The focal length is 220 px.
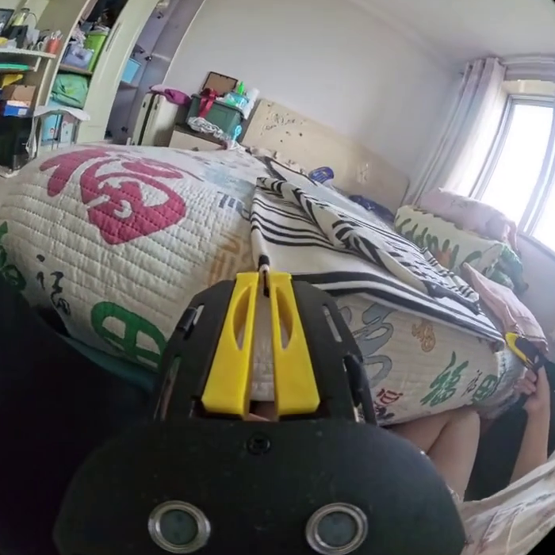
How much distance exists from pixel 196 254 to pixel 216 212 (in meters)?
0.08

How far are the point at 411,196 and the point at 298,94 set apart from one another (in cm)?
204.8

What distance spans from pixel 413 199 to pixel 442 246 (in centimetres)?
176.4

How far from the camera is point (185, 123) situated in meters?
1.90

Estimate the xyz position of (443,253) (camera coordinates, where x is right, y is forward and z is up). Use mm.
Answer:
(1152, 1298, 155)

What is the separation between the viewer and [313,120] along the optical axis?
7.805 feet

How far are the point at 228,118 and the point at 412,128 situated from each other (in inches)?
101.68

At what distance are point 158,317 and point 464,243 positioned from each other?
165.0cm

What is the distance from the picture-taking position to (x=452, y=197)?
1516mm

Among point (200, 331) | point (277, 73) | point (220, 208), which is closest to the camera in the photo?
point (200, 331)

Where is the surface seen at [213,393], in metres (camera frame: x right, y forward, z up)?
(-0.020, 0.064, -0.037)

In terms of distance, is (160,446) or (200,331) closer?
(160,446)

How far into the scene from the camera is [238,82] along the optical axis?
6.546ft

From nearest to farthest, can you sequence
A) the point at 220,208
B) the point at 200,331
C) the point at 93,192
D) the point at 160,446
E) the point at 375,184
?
the point at 160,446 → the point at 200,331 → the point at 93,192 → the point at 220,208 → the point at 375,184

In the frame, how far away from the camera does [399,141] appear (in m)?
2.58

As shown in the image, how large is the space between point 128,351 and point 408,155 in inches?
147.42

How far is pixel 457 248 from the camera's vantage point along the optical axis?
1.19 m

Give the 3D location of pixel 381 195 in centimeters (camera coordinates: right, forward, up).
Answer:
(154.1, 295.0, 118.4)

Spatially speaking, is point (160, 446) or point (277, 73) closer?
point (160, 446)

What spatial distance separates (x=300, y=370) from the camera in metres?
0.07

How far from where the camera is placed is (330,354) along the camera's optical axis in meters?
0.08

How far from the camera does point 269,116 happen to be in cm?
228.3

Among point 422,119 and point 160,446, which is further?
point 422,119
